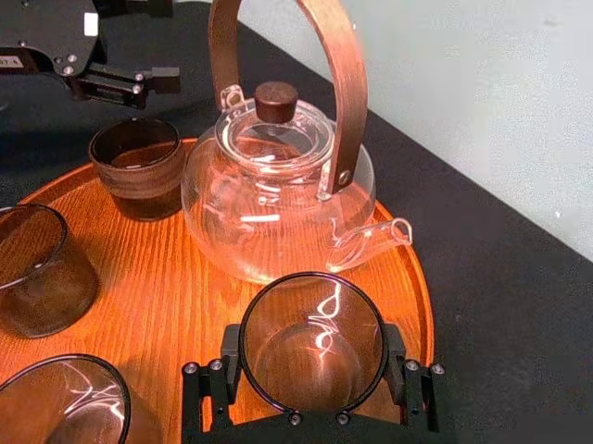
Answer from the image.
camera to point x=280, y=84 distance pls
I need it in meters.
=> Maybe 0.226 m.
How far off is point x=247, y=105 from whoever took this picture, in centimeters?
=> Roughly 24.5 cm from the viewpoint.
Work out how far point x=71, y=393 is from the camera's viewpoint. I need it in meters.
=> Somewhere near 0.195 m.
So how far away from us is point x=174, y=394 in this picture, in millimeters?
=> 215 mm from the camera.
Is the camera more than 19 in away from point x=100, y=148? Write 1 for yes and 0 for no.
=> 0
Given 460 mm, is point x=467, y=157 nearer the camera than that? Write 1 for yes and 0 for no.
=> 1
